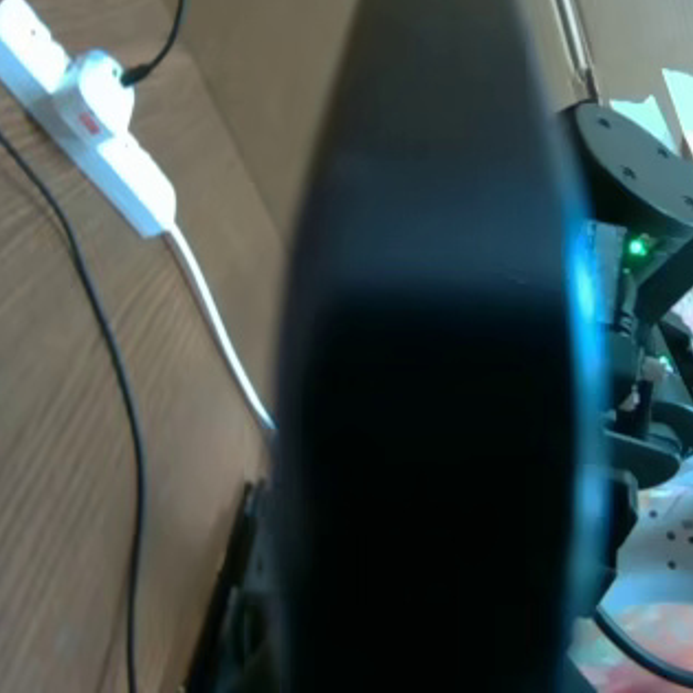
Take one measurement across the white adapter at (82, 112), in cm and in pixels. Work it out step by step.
Real span: about 6.3 cm
Edges: (55, 138), (118, 80)
Span in the image = sqrt((118 - 55)^2 + (138 - 80)^2) = 86 px
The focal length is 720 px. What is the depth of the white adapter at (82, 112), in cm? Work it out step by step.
Distance = focal length * real span / span in the image = 720 * 6.3 / 86 = 52.7 cm
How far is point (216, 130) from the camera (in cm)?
86.2
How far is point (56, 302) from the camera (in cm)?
46.9
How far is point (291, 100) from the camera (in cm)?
88.4
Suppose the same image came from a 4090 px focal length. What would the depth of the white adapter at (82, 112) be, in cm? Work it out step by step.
Distance = focal length * real span / span in the image = 4090 * 6.3 / 86 = 299.6 cm
